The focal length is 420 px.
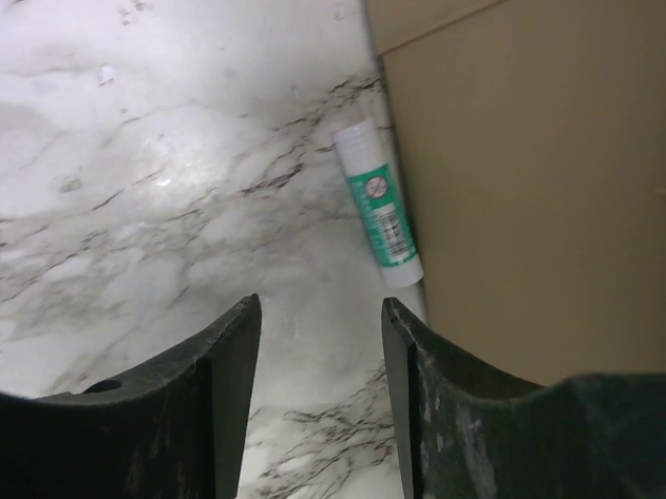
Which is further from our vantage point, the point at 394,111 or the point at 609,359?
the point at 394,111

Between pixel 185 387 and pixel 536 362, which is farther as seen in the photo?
pixel 536 362

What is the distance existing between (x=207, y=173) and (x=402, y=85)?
93 millimetres

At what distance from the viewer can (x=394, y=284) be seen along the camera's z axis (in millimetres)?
207

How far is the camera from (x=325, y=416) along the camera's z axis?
0.210 metres

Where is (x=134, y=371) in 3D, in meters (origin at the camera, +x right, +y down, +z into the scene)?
(-0.041, 0.026, 0.086)

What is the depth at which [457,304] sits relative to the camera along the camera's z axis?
199 mm

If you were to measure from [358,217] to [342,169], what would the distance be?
0.99 inches

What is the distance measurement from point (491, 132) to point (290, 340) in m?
0.124

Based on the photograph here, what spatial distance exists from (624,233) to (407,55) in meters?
0.110

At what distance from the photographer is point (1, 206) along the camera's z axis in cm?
13.6

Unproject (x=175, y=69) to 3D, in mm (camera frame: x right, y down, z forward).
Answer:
(-60, -69, 157)

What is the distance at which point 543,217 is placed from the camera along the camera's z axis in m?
0.138

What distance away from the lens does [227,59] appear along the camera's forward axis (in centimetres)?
16.6

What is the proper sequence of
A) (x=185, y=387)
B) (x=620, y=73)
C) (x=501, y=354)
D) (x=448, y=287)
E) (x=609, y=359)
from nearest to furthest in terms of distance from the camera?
1. (x=185, y=387)
2. (x=620, y=73)
3. (x=609, y=359)
4. (x=501, y=354)
5. (x=448, y=287)

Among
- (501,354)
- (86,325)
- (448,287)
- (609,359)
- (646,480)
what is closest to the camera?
(646,480)

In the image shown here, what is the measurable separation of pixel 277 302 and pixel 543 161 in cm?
12.1

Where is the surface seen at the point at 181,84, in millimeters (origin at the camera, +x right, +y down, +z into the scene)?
(-58, -63, 159)

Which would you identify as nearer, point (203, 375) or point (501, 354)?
point (203, 375)

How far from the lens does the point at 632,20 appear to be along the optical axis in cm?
9.7

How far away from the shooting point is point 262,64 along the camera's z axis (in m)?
0.174

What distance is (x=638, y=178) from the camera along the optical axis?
106 mm
